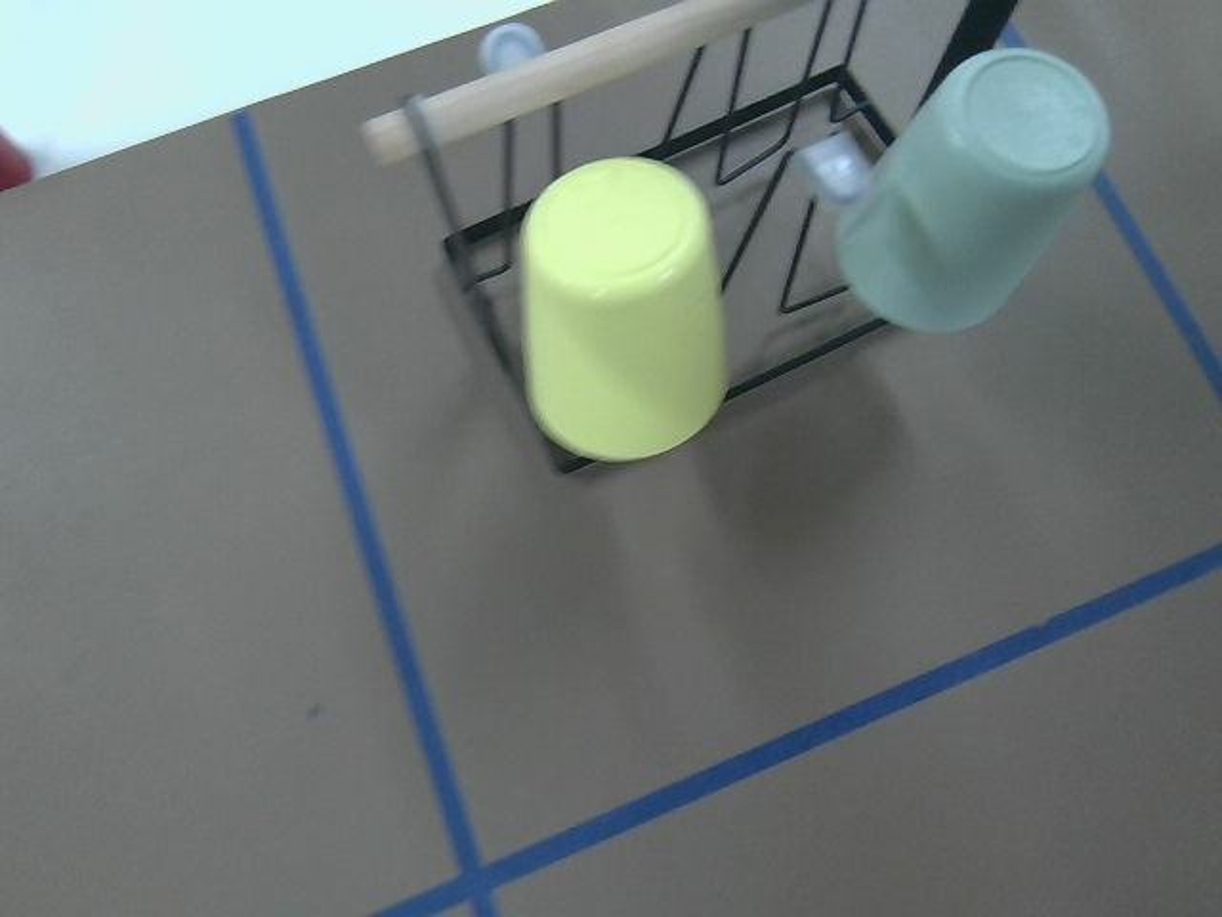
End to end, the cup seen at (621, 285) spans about 103 millimeters.
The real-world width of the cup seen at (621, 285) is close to 64 millimeters.
